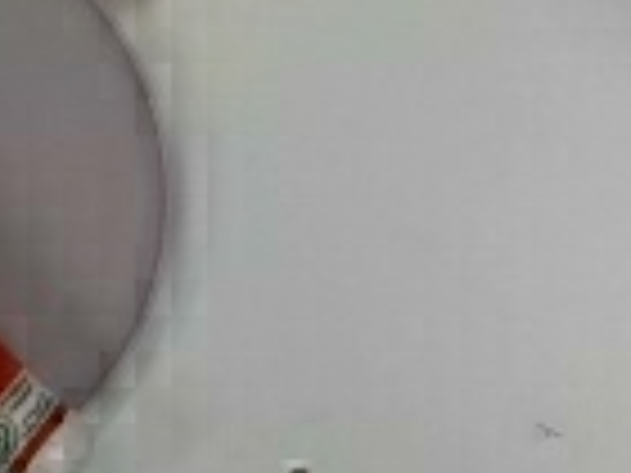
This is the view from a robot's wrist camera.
Would you say the point at (385, 313) lies more than 910 mm from where the camera is?
a: No
b: Yes
=> a
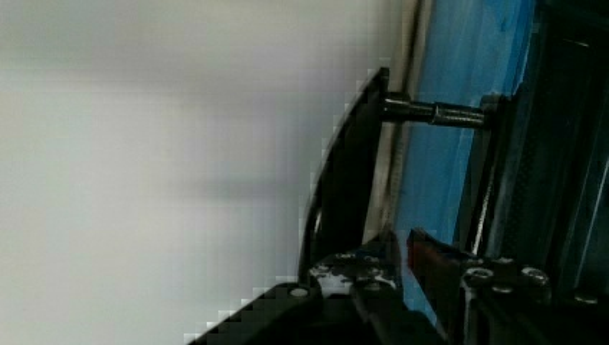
Would you say the point at (467, 270) lies more than 200 mm from where the camera is?
a: No
b: Yes
=> a
